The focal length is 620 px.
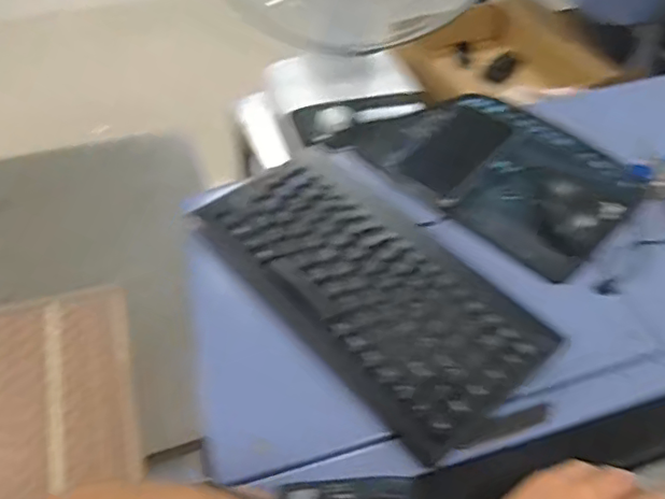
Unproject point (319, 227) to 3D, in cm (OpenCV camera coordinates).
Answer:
(-1.2, -1.9, 53.1)

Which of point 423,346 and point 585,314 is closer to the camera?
point 423,346

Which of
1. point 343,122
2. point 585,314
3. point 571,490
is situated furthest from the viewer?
point 343,122

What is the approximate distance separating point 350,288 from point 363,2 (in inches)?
29.46

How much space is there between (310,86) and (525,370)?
2.602 ft

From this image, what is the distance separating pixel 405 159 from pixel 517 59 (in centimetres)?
81.3

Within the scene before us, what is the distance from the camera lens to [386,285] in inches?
19.40

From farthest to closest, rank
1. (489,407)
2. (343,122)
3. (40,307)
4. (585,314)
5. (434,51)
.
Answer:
(434,51)
(343,122)
(40,307)
(585,314)
(489,407)

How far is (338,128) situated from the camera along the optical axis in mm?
1003

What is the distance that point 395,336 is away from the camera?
0.462m

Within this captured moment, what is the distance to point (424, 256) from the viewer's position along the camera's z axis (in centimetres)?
51.4

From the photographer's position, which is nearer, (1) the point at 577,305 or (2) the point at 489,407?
(2) the point at 489,407

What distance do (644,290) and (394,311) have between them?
22.8 centimetres

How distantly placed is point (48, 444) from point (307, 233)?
40.5cm

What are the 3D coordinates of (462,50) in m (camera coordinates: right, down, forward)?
(0.273, -0.421, 1.306)

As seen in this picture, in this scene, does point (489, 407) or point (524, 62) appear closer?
point (489, 407)

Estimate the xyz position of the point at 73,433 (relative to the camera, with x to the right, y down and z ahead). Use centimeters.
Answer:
(-29.6, 21.1, 70.8)

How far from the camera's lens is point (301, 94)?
1.124 m

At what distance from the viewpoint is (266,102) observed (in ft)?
3.785

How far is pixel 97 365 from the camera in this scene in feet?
2.546

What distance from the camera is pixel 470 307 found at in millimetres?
482

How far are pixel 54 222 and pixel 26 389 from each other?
0.939 ft

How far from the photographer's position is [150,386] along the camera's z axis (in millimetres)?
753
